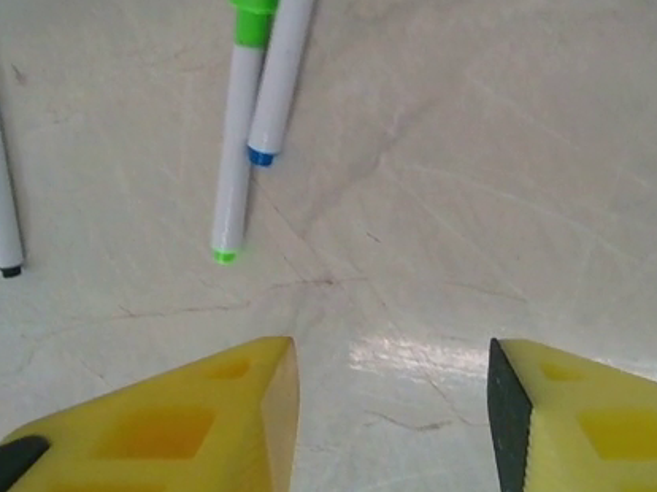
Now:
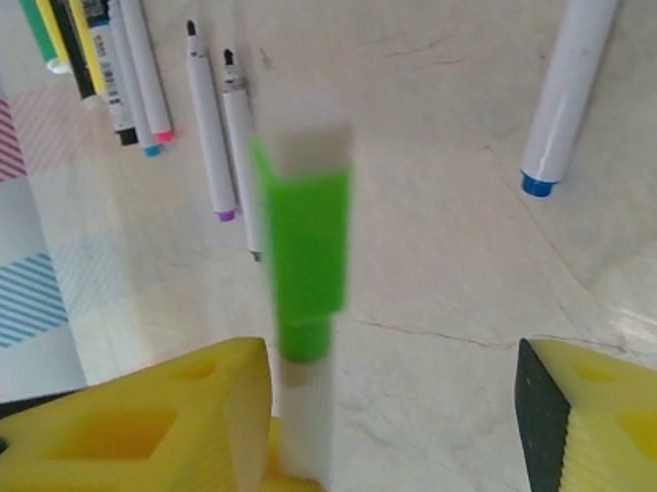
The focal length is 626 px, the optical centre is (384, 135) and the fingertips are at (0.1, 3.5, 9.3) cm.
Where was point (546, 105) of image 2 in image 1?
[265, 94]
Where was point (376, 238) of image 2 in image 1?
[131, 232]
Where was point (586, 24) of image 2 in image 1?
[288, 34]
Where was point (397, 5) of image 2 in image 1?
[148, 23]
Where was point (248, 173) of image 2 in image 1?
out of view
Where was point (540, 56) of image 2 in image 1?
[261, 59]
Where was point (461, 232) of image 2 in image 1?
[205, 211]
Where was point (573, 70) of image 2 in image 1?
[282, 67]
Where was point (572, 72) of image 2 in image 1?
[281, 69]
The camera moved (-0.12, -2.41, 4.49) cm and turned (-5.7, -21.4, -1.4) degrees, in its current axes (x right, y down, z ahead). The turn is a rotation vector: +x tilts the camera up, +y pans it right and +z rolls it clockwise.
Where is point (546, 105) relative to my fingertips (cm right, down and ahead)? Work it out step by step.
In image 1: (265, 94)
Lens distortion: small
Without the rotation = (265, 94) rotated by (5.7, 21.4, 1.4) degrees = (504, 30)
Shift in y = 30 - 105 = -75 px
Pixels from centre = 30 - 135 = -105 px
Depth = (focal length * move down - pixels from centre * move ahead) / shift = (626 * (-2.41) - (-105) * 4.49) / (-75) = (-1508.66 - (-471.45)) / (-75) = -1037.21 / (-75) = 13.8 cm
Right of the camera = (x - centre x) * depth / focal length = (546 - 384) * 13.8 / 626 = 3.6 cm
Down from the camera = (y - centre y) * depth / focal length = (105 - 135) * 13.8 / 626 = -0.7 cm
From the fingertips = (right, down, depth) - fingertips = (3.6, -0.7, 13.8) - (0.1, 3.5, 9.3) = (3.5, -4.2, 4.5) cm
Would the fingertips close on that exact spot? no
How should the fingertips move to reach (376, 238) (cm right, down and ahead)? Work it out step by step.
In image 1: (131, 232)
Lens distortion: small
Without the rotation = (131, 232) rotated by (5.7, 21.4, 1.4) degrees = (377, 161)
Shift in y = 161 - 238 = -77 px
Pixels from centre = 161 - 135 = 26 px
Depth = (focal length * move down - pixels from centre * move ahead) / shift = (626 * (-2.41) - 26 * 4.49) / (-77) = (-1508.66 - 116.74) / (-77) = -1625.4 / (-77) = 21.1 cm
Right of the camera = (x - centre x) * depth / focal length = (376 - 384) * 21.1 / 626 = -0.3 cm
Down from the camera = (y - centre y) * depth / focal length = (238 - 135) * 21.1 / 626 = 3.5 cm
From the fingertips = (right, down, depth) - fingertips = (-0.3, 3.5, 21.1) - (0.1, 3.5, 9.3) = (-0.4, 0.0, 11.8) cm
Would the fingertips close on that exact spot? no
